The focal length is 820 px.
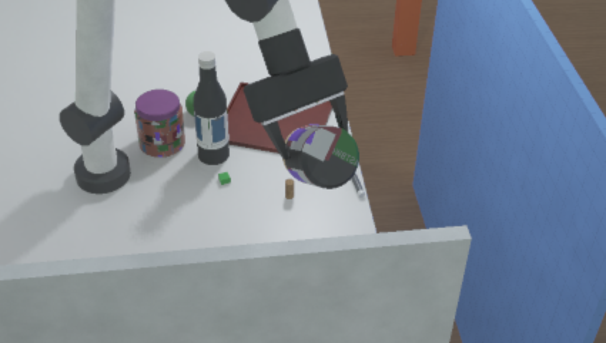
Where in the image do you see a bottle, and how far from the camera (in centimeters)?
(210, 114), 147.8 centimeters

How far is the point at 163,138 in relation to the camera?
5.046ft

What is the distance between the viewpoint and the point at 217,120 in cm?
149.1

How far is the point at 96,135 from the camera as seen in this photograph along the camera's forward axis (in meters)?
1.410

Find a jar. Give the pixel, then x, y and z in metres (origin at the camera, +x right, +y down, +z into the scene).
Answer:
(321, 155), at (0.025, -0.022, 1.116)

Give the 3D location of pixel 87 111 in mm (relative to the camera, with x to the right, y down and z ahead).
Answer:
(-360, -101, 1388)

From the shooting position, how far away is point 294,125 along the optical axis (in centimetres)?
164.6

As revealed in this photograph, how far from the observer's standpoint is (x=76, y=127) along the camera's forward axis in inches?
55.43

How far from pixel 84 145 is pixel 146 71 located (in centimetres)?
38.8

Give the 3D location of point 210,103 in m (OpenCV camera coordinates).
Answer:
(-0.165, -0.122, 1.464)

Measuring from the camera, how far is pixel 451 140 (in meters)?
2.165

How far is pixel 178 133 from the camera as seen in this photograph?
5.101ft

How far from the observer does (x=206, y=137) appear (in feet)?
4.974

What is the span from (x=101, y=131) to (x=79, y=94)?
0.271 feet

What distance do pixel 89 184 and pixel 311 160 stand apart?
1.777 feet
